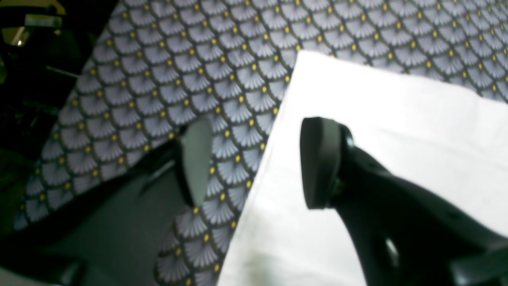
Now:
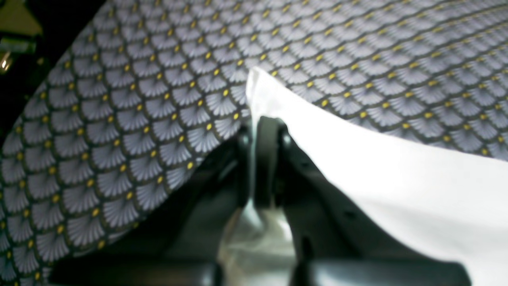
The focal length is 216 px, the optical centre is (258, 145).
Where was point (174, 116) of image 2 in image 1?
[209, 89]
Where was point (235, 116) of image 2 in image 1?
[263, 88]
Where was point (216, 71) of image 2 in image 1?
[244, 46]
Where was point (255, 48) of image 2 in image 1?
[280, 20]
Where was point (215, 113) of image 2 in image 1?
[245, 85]
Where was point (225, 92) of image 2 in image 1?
[253, 66]
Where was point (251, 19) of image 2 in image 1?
out of view
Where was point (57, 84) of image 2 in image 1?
[104, 60]
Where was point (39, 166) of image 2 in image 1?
[102, 134]
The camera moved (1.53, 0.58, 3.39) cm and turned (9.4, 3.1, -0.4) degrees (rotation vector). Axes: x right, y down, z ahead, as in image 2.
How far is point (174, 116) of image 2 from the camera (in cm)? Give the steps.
Same point in image 1: (209, 89)
Lens distortion: small
Without the rotation = (209, 89) rotated by (-9.4, -3.1, 0.4) degrees = (198, 125)
Shift in x = 198 - 174 = 24 px
Pixels from centre = 198 - 258 = -60 px
Depth = (focal length * move right - pixels from centre * move ahead) / shift = (216 * 1.53 - (-60) * 3.39) / 24 = (330.48 - (-203.4)) / 24 = 533.88 / 24 = 22.2 cm
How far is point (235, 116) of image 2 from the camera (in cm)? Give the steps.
Same point in image 1: (263, 88)
Lens distortion: small
Without the rotation = (263, 88) rotated by (-9.4, -3.1, 0.4) degrees = (252, 125)
Shift in x = 252 - 235 = 17 px
Pixels from centre = 252 - 258 = -6 px
Depth = (focal length * move right - pixels from centre * move ahead) / shift = (216 * 1.53 - (-6) * 3.39) / 17 = (330.48 - (-20.34)) / 17 = 350.82 / 17 = 20.6 cm
